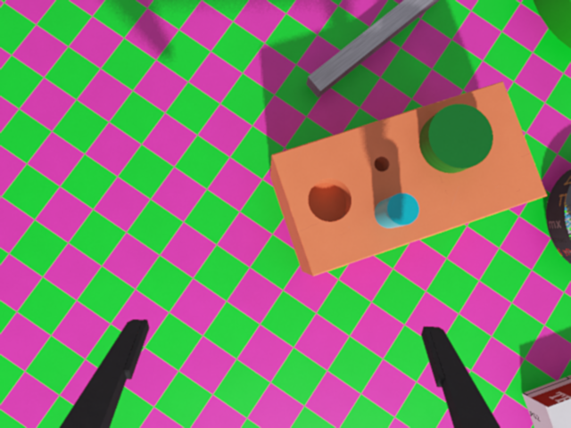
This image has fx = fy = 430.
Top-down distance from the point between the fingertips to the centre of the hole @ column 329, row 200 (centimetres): 5.6
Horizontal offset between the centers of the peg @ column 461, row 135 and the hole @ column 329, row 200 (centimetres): 6.6
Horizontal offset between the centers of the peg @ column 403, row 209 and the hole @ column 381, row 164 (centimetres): 2.4
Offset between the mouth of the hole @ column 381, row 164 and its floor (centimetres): 1.0
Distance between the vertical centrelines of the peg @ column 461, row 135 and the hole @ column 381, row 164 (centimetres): 3.5
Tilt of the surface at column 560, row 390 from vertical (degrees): 0
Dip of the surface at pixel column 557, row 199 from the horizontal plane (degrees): 86
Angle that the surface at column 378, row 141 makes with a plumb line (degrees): 90
